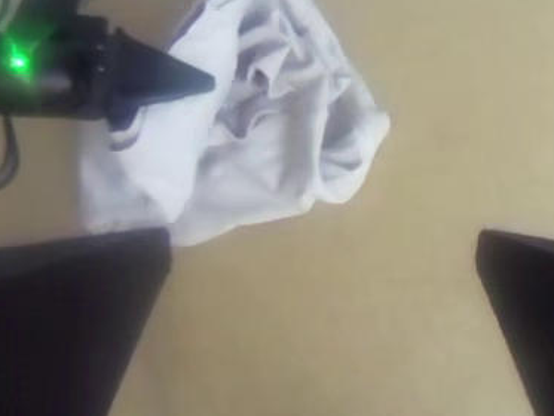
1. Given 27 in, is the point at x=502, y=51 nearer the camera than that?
Yes
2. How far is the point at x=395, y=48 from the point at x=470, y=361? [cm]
25.8 cm
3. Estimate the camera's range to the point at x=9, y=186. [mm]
673 mm
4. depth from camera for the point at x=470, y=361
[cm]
32.2 cm
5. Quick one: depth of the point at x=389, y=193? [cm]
38.0 cm
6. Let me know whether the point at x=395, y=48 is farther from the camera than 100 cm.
No
